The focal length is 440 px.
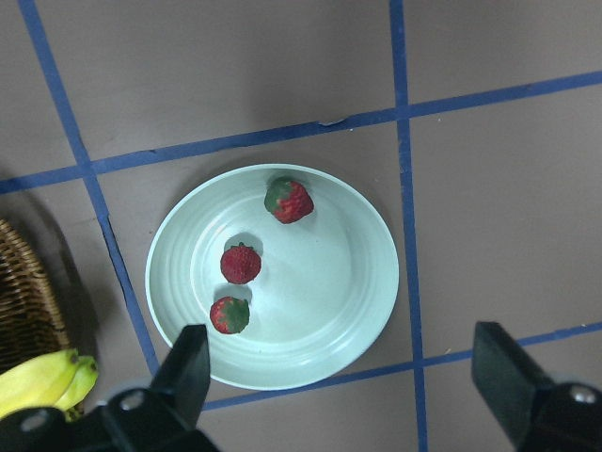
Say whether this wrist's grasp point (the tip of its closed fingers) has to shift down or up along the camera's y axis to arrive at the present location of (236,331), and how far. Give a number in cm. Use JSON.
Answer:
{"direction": "down", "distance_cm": 4.5}

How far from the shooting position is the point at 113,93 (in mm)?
305

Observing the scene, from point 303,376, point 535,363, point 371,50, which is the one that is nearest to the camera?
point 535,363

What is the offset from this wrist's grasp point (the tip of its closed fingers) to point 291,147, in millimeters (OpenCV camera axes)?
(-25, -97, 173)

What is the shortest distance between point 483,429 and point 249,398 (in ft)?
0.820

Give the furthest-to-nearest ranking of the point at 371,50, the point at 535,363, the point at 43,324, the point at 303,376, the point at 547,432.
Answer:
the point at 303,376 → the point at 43,324 → the point at 371,50 → the point at 535,363 → the point at 547,432

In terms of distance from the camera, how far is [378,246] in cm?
35.0

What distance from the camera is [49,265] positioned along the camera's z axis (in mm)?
343

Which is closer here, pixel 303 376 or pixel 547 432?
pixel 547 432

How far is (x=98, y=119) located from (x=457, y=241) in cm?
29.8

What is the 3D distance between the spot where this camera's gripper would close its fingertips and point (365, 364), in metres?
0.274

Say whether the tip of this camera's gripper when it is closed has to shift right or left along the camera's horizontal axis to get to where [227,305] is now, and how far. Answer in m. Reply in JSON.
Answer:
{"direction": "left", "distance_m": 0.074}

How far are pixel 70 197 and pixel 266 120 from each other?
0.157 m

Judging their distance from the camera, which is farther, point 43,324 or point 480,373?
point 43,324

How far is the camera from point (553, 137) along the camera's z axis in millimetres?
354

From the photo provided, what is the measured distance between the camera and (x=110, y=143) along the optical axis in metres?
0.316

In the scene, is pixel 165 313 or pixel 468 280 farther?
pixel 468 280

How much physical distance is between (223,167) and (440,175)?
0.172 m

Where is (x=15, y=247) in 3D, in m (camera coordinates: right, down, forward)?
(-0.201, 0.016, 0.301)

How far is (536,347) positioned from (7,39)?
507mm

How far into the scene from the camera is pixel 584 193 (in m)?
0.375

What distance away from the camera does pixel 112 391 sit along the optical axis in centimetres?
39.1

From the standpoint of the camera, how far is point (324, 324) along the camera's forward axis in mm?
382

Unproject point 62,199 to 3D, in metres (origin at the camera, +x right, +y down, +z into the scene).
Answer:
(-0.183, -0.019, 0.326)

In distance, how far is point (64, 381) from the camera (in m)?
0.283

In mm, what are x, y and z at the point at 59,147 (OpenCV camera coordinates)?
(-178, -55, 313)

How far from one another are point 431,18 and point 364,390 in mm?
328
